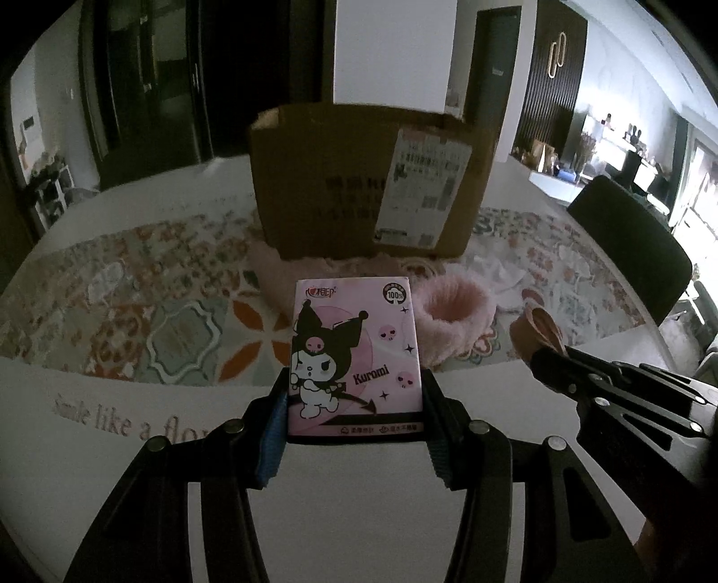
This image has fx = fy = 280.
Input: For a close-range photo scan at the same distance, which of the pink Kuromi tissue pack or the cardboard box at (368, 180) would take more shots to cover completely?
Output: the cardboard box
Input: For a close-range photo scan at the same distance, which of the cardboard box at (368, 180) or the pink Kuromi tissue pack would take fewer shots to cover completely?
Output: the pink Kuromi tissue pack
